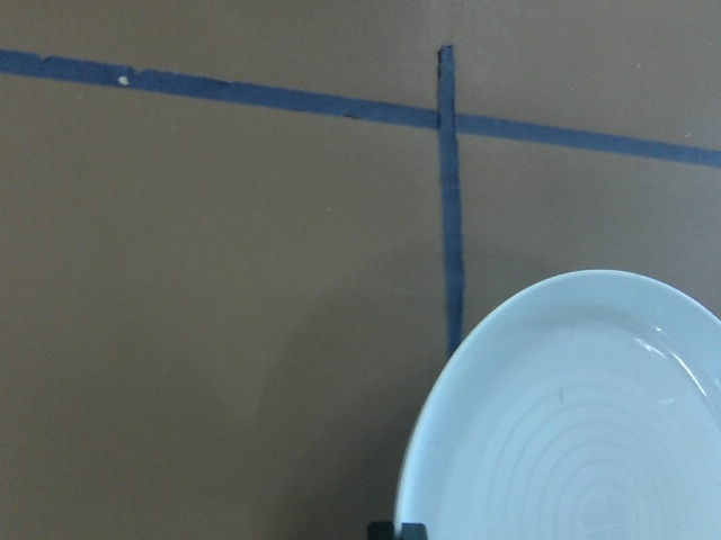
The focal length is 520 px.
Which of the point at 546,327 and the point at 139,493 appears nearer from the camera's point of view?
the point at 139,493

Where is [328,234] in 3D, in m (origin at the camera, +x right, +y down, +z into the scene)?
(-0.014, -0.016, 0.218)

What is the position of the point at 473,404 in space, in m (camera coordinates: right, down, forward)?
(0.041, 0.048, 0.190)

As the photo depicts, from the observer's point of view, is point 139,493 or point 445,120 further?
point 445,120

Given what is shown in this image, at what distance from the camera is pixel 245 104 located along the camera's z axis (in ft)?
0.72

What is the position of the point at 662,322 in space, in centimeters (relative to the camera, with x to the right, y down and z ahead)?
(12.7, 2.1, 22.0)

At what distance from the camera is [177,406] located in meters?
0.19

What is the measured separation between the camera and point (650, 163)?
0.917 ft

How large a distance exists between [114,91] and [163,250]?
0.217 feet

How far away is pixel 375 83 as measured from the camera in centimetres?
23.9

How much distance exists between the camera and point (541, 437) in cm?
20.1

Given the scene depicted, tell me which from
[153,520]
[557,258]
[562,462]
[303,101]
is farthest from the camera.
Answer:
[557,258]

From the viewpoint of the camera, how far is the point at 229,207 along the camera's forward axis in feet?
0.68

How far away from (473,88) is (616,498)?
0.19m

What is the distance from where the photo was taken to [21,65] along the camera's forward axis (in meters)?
0.20

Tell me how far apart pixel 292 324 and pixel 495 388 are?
3.18 inches

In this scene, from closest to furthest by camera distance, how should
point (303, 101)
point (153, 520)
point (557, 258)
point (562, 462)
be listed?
point (153, 520)
point (562, 462)
point (303, 101)
point (557, 258)

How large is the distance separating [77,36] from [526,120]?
202 mm

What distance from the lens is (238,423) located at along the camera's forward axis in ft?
0.63

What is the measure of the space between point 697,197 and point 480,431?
19.6 cm

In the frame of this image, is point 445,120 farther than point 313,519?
Yes

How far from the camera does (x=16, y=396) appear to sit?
174 mm

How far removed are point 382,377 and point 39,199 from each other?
0.473 feet
